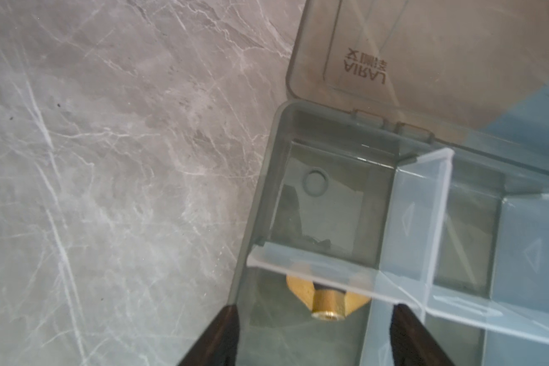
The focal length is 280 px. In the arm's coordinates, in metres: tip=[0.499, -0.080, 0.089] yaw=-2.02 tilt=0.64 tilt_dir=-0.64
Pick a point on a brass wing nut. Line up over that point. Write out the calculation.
Brass wing nut: at (327, 305)
Where the gripper would land: (298, 281)
Offset right in the picture ~ 0.015 m
Offset up in the picture ~ -0.010 m
Picture right, in the arm's axes = (cos(yaw), sin(yaw)) = (cos(-2.02), sin(-2.02)) = (-0.434, -0.901)
Picture up, in the arm's axes = (-sin(yaw), cos(yaw)) = (0.901, -0.434)
Move = offset right * picture right + offset up * picture up = 0.015 * (-0.434, -0.901) + (-0.010) * (0.901, -0.434) = (-0.016, -0.009) m
Goal = tip + move = (0.499, -0.080) + (-0.016, -0.009) = (0.483, -0.089) m
Length of the move = sqrt((-0.016)**2 + (-0.009)**2) = 0.018 m
Lined up before moving (within 0.02 m)? 0.018 < 0.02, so yes
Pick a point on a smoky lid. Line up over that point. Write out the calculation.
Smoky lid: at (490, 24)
Where the gripper would land: (298, 281)
Offset right in the picture ~ 0.135 m
Offset up in the picture ~ 0.156 m
Picture right, in the arm's axes = (cos(yaw), sin(yaw)) = (cos(-2.02), sin(-2.02)) = (-0.434, -0.901)
Picture up, in the arm's axes = (-sin(yaw), cos(yaw)) = (0.901, -0.434)
Move = offset right * picture right + offset up * picture up = 0.135 * (-0.434, -0.901) + 0.156 * (0.901, -0.434) = (0.082, -0.189) m
Goal = tip + move = (0.499, -0.080) + (0.082, -0.189) = (0.581, -0.269) m
Length of the move = sqrt(0.082**2 + (-0.189)**2) = 0.206 m
Lined up before moving (within 0.02 m)? 0.206 >= 0.02, so no
